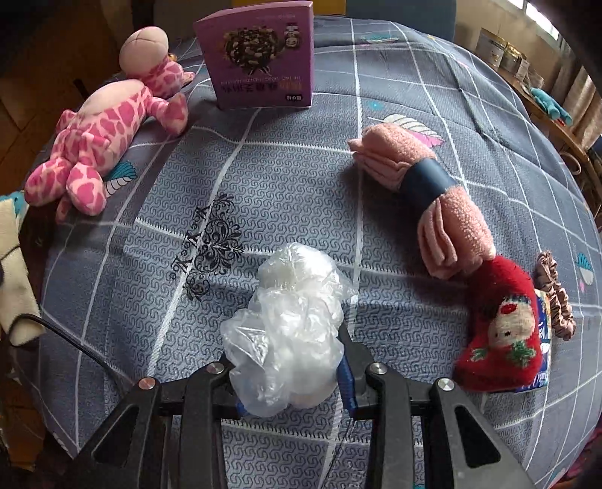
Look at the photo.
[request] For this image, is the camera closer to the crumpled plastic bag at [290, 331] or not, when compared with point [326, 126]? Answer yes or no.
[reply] Yes
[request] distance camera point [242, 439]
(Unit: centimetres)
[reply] Approximately 9.6 centimetres
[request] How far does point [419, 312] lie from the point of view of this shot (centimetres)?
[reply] Approximately 12.1 centimetres
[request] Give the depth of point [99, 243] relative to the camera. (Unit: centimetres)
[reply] Approximately 14.9 centimetres
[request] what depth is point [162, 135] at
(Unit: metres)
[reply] Approximately 0.200 metres
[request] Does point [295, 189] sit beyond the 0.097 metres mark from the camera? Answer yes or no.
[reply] Yes
